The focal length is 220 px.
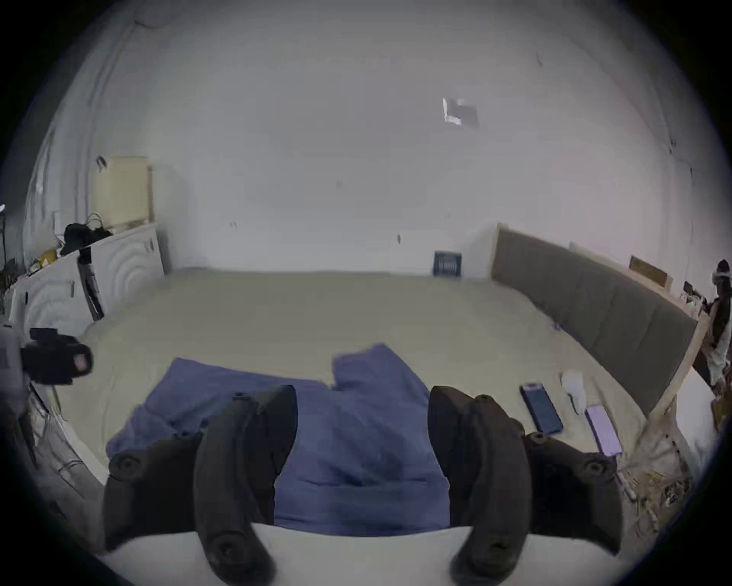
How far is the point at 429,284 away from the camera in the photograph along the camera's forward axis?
1.068m

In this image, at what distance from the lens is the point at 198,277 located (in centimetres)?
106.6

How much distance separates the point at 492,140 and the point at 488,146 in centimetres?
5.9

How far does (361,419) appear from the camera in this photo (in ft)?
1.158

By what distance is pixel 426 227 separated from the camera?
1.167 metres

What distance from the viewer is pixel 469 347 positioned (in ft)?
1.851

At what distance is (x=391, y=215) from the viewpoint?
44.32 inches

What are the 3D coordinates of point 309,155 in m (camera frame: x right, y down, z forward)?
(-0.293, -0.719, 0.957)

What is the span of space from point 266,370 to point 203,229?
1087mm

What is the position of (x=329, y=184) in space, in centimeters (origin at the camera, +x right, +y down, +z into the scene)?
(-18.9, -56.8, 103.1)

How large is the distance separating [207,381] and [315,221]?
929mm

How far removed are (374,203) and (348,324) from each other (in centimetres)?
71.4

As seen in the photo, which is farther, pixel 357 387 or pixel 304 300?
pixel 304 300

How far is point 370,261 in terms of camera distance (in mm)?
1214

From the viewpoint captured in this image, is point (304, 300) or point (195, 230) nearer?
point (304, 300)

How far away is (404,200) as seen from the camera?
43.31 inches
